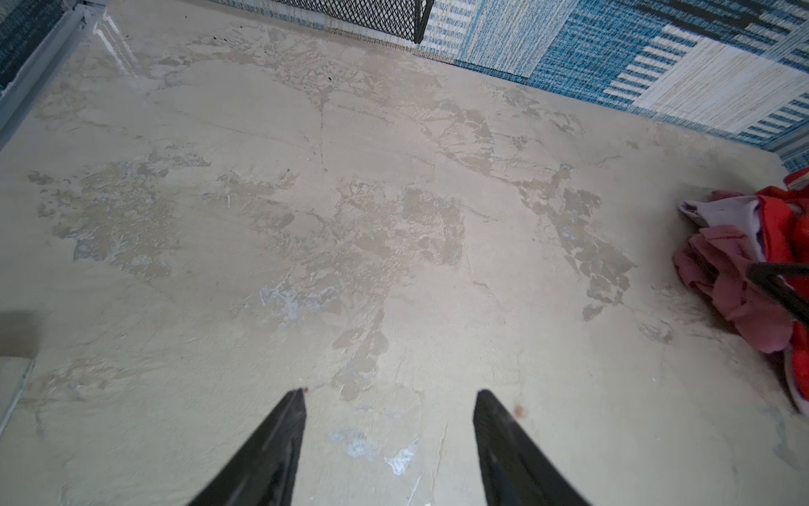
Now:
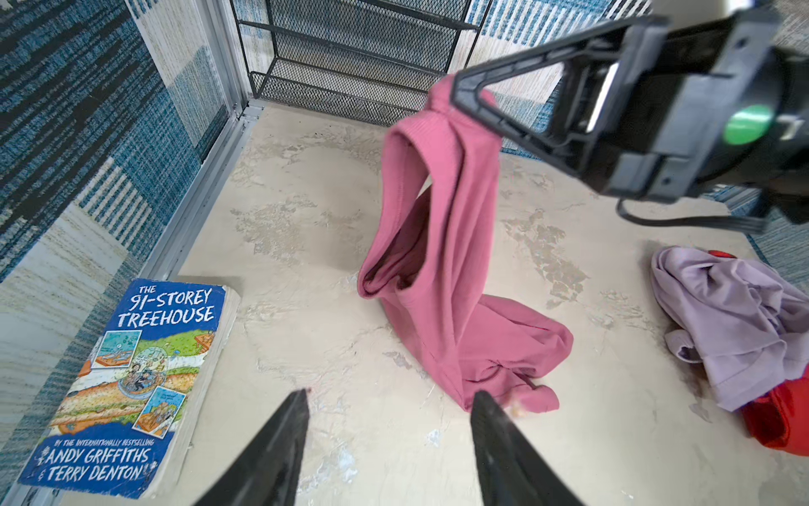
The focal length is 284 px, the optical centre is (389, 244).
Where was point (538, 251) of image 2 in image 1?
[567, 229]
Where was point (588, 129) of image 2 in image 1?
moved
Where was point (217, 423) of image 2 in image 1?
out of view
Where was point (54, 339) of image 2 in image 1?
out of view
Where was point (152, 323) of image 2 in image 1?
out of view
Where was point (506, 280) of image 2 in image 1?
[527, 277]
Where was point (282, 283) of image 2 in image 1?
[129, 317]
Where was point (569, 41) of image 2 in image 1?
moved
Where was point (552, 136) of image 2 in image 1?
moved
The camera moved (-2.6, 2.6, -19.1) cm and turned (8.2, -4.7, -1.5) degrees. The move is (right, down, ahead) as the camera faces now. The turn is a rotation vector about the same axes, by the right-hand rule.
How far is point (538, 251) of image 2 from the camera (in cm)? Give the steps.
Match in image 1: (567, 229)
Lens distortion: small
Corrected for the turn = (567, 229) rotated by (-8.2, 4.7, 1.5) degrees = (602, 275)
Parallax in x = 602 − 538 = 64 px
Pixels from centre = 602 − 389 = 213 px
Depth = (focal length × move right − pixels from centre × move ahead) ÷ parallax = (284 × (-2.6) − 213 × (-19.1)) ÷ 64 = (-738.4 − (-4068.3)) ÷ 64 = 3329.9 ÷ 64 = 52.0 cm
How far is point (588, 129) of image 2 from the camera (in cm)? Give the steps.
Match in image 1: it moved, so can't triangulate
Depth ≈ 14.3 cm
